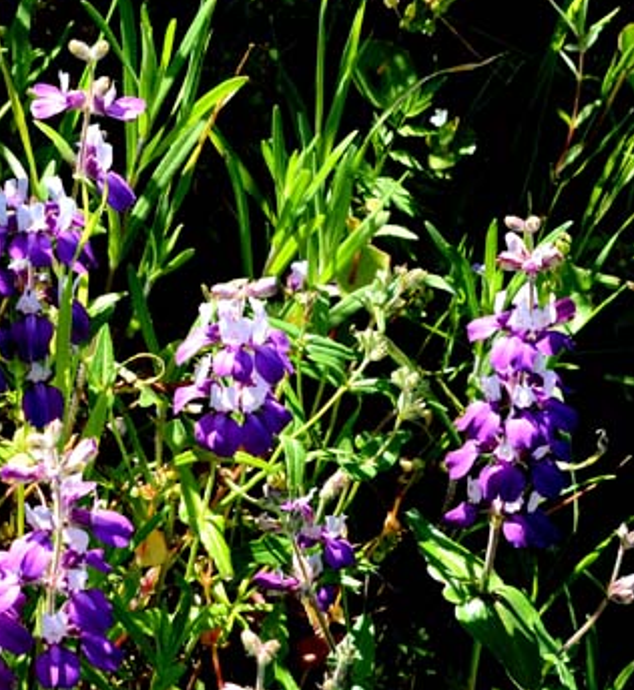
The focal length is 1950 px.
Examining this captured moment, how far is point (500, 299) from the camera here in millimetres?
2319

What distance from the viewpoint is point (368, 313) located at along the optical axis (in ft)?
8.39

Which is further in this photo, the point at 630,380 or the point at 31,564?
the point at 630,380

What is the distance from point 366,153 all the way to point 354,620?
690mm

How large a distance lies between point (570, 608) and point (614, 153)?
62 centimetres

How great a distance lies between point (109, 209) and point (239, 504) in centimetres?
40

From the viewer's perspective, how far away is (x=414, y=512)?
2.35 metres

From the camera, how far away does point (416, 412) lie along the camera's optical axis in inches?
89.8

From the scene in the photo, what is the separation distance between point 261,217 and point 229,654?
0.66 metres

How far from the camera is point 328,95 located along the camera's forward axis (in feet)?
9.50

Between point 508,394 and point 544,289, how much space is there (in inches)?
4.9

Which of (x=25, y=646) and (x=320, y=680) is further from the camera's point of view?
(x=320, y=680)

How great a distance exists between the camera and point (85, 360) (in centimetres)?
221

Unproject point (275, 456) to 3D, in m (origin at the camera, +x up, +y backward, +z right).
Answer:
(-0.13, -2.33, -0.05)

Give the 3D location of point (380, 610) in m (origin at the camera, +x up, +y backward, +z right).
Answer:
(-0.35, -2.57, 0.08)

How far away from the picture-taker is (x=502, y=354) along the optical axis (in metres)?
2.23

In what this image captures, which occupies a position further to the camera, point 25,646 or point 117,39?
point 117,39

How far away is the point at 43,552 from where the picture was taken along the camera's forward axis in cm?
194

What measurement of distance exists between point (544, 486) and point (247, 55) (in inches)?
29.0

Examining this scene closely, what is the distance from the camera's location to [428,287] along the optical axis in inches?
104

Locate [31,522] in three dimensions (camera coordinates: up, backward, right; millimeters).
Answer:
(-180, -1959, -289)
